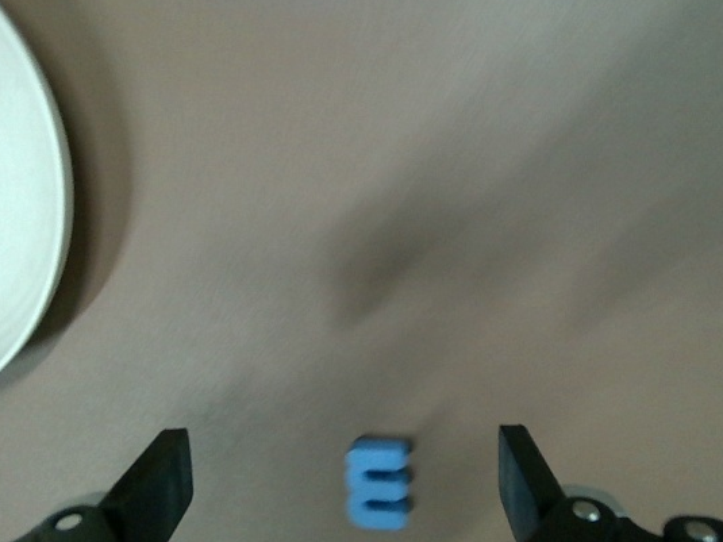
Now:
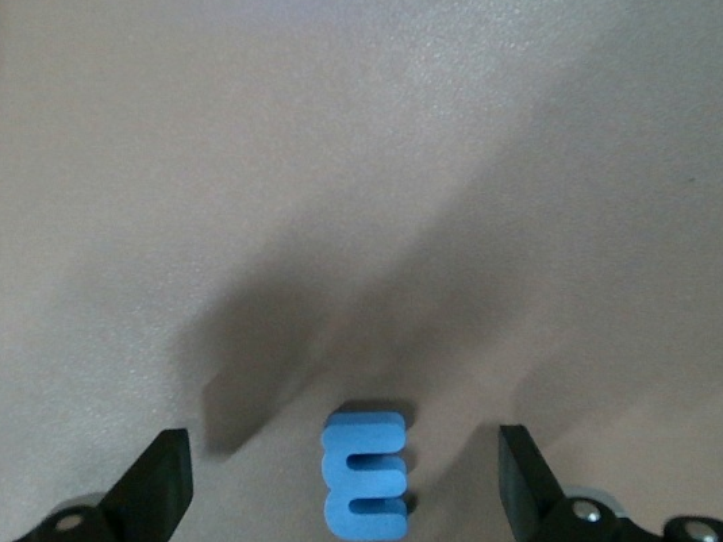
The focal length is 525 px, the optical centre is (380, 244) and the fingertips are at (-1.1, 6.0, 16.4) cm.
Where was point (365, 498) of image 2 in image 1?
[375, 500]
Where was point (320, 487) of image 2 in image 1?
[341, 491]
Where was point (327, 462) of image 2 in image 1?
[348, 475]
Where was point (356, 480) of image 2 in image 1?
[369, 488]
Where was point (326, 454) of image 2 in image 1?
[347, 469]
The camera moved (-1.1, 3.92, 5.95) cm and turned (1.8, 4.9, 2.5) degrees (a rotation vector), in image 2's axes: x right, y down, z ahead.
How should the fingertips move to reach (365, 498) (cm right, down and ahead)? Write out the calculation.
Same point in image 1: (375, 500)
Lens distortion: small
Without the rotation = (375, 500) rotated by (-1.8, -4.9, -2.5) degrees = (341, 523)
Disparity in y = 523 - 498 = 25 px
Pixels from centre = 523 - 244 = 279 px
Depth = (focal length * move down - pixels from centre * move ahead) / disparity = (525 * 3.92 - 279 * 5.95) / 25 = (2058 - 1660.05) / 25 = 397.95 / 25 = 15.9 cm
Right of the camera = (x - centre x) * depth / focal length = (365 - 380) * 15.9 / 525 = -0.5 cm
Down from the camera = (y - centre y) * depth / focal length = (498 - 244) * 15.9 / 525 = 7.7 cm
From the fingertips = (right, down, depth) - fingertips = (-0.5, 7.7, 15.9) - (-1.1, 6.0, 16.4) = (0.6, 1.7, -0.5) cm
Between the fingers? maybe
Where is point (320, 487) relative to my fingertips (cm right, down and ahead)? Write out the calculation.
Same point in image 1: (341, 491)
Lens distortion: small
Without the rotation = (341, 491) rotated by (-1.8, -4.9, -2.5) degrees = (306, 516)
Disparity in y = 516 - 487 = 29 px
Pixels from centre = 516 - 244 = 272 px
Depth = (focal length * move down - pixels from centre * move ahead) / disparity = (525 * 3.92 - 272 * 5.95) / 29 = (2058 - 1618.4) / 29 = 439.6 / 29 = 15.2 cm
Right of the camera = (x - centre x) * depth / focal length = (320 - 380) * 15.2 / 525 = -1.7 cm
Down from the camera = (y - centre y) * depth / focal length = (487 - 244) * 15.2 / 525 = 7.0 cm
From the fingertips = (right, down, depth) - fingertips = (-1.7, 7.0, 15.2) - (-1.1, 6.0, 16.4) = (-0.6, 1.0, -1.2) cm
Between the fingers? yes
